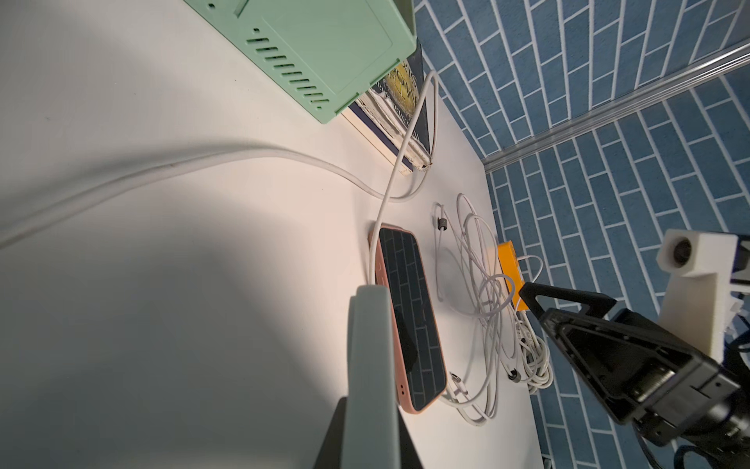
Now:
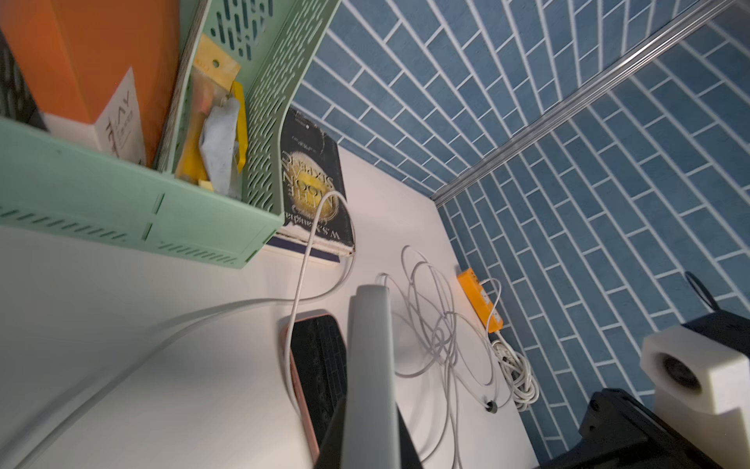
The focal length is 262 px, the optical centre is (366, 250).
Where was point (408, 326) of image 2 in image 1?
[460, 273]
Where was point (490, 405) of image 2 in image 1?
[514, 373]
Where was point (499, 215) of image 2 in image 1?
[552, 193]
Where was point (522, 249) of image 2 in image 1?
[570, 233]
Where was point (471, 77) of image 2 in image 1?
[589, 9]
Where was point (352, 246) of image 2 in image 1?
[429, 157]
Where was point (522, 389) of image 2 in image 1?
[536, 373]
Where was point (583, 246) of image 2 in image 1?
[643, 242]
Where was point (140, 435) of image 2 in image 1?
[209, 252]
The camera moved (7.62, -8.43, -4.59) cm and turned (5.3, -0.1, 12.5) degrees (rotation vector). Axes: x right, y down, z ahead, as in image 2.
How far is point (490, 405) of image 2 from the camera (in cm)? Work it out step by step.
Match in image 1: (514, 373)
Lens distortion: small, but non-square pixels can throw off triangulation
Depth by eye ~ 50.5 cm
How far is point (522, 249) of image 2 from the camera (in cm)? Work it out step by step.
Match in image 1: (570, 233)
Lens distortion: small
Corrected for the turn = (570, 233) rotated by (-5.3, 0.1, -12.5) degrees = (563, 214)
Shift in x = 563 - 522 = 41 px
Pixels from centre = 563 - 366 = 197 px
Depth = (focal length * move right - pixels from centre * move ahead) / shift = (262 * 7.62 - 197 * (-4.59)) / 41 = (1996.44 - (-904.23)) / 41 = 2900.67 / 41 = 70.7 cm
